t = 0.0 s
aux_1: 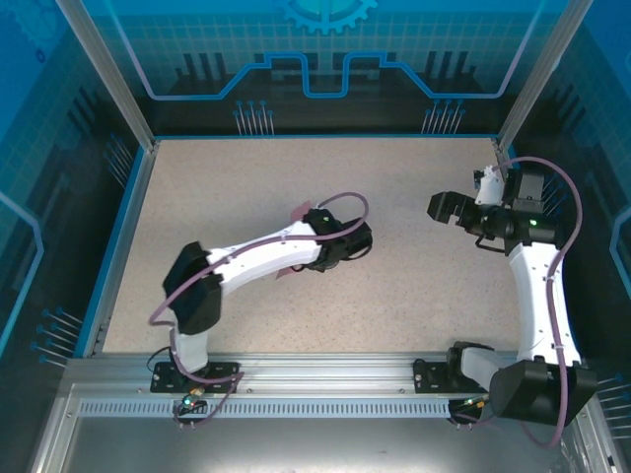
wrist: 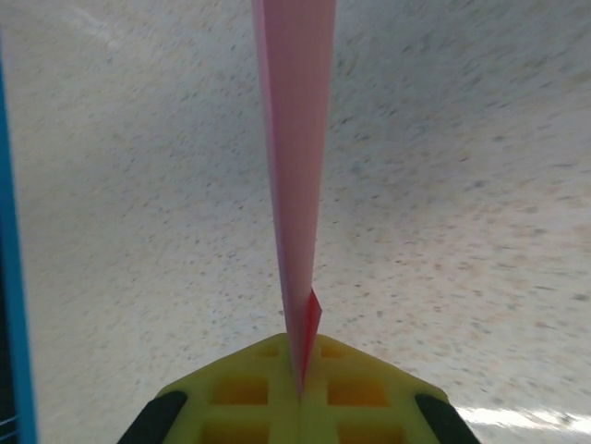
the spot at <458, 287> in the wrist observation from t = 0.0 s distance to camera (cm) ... 20.5
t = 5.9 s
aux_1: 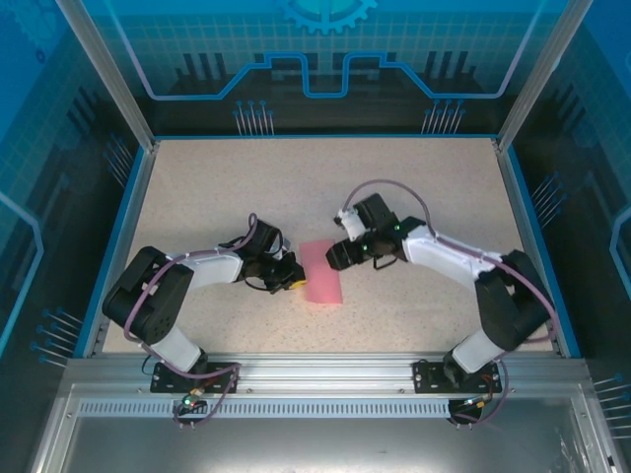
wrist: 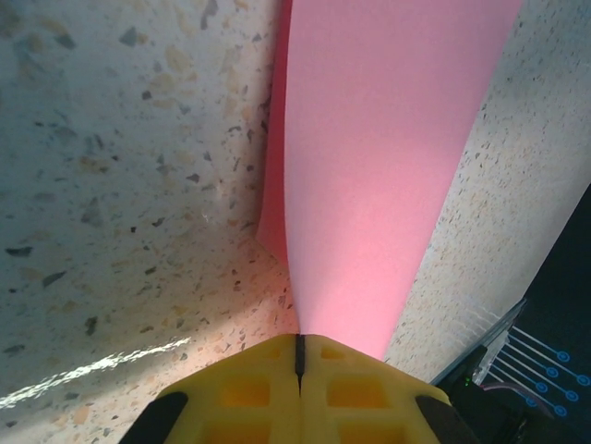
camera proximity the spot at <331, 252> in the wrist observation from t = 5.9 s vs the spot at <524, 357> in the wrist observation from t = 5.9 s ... spot at <331, 252> in the wrist observation from t = 5.9 s
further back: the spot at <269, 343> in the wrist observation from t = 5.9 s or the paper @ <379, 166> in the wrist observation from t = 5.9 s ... paper @ <379, 166> in the wrist observation from t = 5.9 s
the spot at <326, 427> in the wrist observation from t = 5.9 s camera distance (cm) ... 5.4
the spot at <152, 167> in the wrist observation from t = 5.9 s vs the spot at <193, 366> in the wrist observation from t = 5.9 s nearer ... spot at <152, 167> in the wrist observation from t = 5.9 s
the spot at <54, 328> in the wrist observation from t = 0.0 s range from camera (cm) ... 41.9
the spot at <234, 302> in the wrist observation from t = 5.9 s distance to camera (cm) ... 9.8
